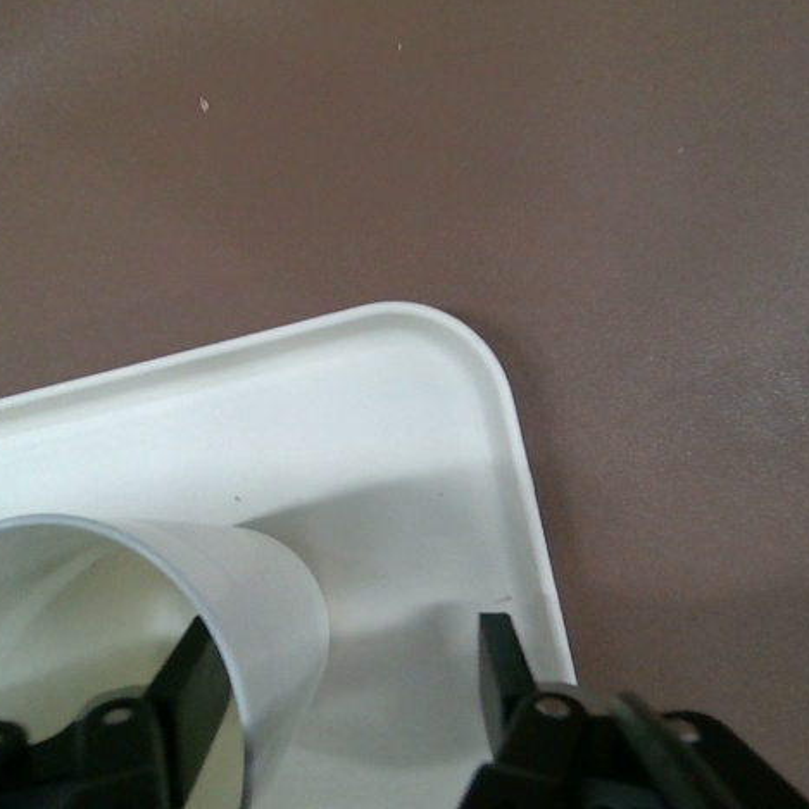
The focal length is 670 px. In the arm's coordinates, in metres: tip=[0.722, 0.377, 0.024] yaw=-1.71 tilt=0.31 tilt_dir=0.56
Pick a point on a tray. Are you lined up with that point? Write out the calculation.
Tray: at (406, 376)
Spot straight below the gripper: (348, 640)
Gap right in the image ≈ 0.013 m
Gap up in the image ≈ 0.068 m
Image right, in the arm's axes = (cos(yaw), sin(yaw)) = (cos(-1.71), sin(-1.71)) = (-0.139, -0.990)
Image up, in the arm's axes = (-sin(yaw), cos(yaw)) = (0.990, -0.139)
Move = gap right × image right + gap up × image up = 0.013 × (-0.139, -0.990) + 0.068 × (0.990, -0.139) = (0.066, -0.022) m
New position = tip + move = (0.722, 0.377) + (0.066, -0.022) = (0.788, 0.355) m
Length of the move = √(0.066² + (-0.022)²) = 0.070 m
Lined up (within 0.02 m)? 0.070 ≥ 0.02, so no
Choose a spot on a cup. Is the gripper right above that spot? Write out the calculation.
Cup: at (76, 618)
Spot straight below the gripper: (348, 640)
Gap right in the image ≈ -0.071 m
Gap up in the image ≈ 0.005 m
Image right, in the arm's axes = (cos(yaw), sin(yaw)) = (cos(-1.71), sin(-1.71)) = (-0.139, -0.990)
Image up, in the arm's axes = (-sin(yaw), cos(yaw)) = (0.990, -0.139)
Move = gap right × image right + gap up × image up = -0.071 × (-0.139, -0.990) + 0.005 × (0.990, -0.139) = (0.015, 0.070) m
New position = tip + move = (0.722, 0.377) + (0.015, 0.070) = (0.737, 0.447) m
Length of the move = √(0.015² + 0.070²) = 0.072 m
Lined up (within 0.02 m)? 0.072 ≥ 0.02, so no
